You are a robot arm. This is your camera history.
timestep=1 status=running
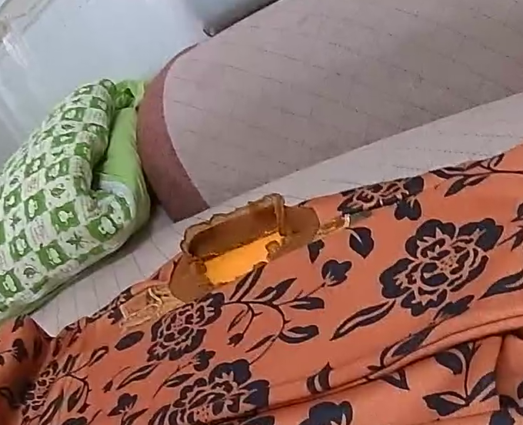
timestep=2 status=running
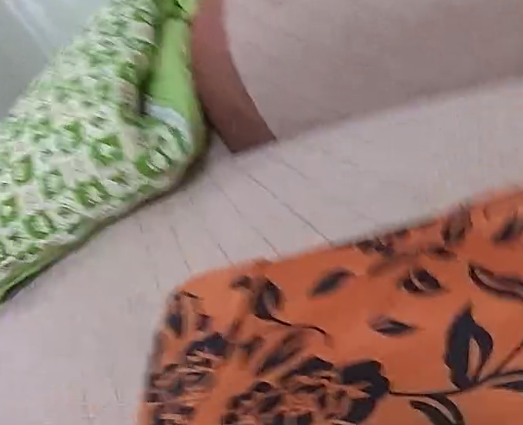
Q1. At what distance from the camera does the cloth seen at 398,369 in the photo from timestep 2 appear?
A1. 18.1 centimetres

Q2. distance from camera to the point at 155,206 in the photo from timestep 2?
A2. 60.0 centimetres

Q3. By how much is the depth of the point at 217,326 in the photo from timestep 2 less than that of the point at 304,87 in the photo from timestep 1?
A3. 33.0 centimetres

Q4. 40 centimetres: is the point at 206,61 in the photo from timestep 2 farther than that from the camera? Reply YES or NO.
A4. YES

